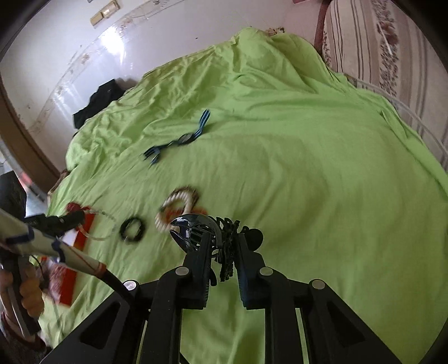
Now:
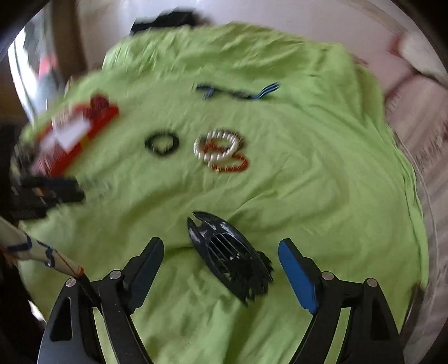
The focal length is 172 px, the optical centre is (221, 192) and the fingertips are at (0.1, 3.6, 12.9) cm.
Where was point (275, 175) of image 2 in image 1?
[235, 212]
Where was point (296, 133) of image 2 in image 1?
[245, 150]
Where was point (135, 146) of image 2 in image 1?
[114, 241]
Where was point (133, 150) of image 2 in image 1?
[114, 246]
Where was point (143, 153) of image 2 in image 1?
[122, 246]
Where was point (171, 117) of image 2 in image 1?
[132, 199]
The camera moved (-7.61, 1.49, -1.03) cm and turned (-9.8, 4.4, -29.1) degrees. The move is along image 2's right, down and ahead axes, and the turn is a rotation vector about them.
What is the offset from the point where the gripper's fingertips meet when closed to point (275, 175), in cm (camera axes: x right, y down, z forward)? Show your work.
Same point in image 1: (235, 212)
Lens distortion: small
Corrected for the turn = (235, 212) rotated by (9.8, -4.4, 29.1) degrees = (218, 185)
Shift in x = 218 - 275 = -57 px
Pixels from centre = 218 - 221 = -3 px
Depth = (focal length * move right - pixels from centre * move ahead) / shift = (172 * (-7.61) - (-3) * (-1.03)) / (-57) = (-1308.92 - 3.09) / (-57) = -1312.01 / (-57) = 23.0 cm
Right of the camera ~ 7.6 cm
Down from the camera ~ -2.5 cm
From the fingertips = (right, down, depth) - fingertips = (7.6, -2.5, 23.0) - (0.1, 3.6, 12.9) = (7.5, -6.1, 10.1) cm
Between the fingers? no
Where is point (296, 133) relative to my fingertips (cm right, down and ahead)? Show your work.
Same point in image 1: (245, 150)
Lens distortion: too large to triangulate
Depth ~ 28.1 cm
Right of the camera ~ 13.9 cm
Down from the camera ~ -10.8 cm
From the fingertips = (right, down, depth) - fingertips = (13.9, -10.8, 28.1) - (0.1, 3.6, 12.9) = (13.8, -14.4, 15.2) cm
Between the fingers? no
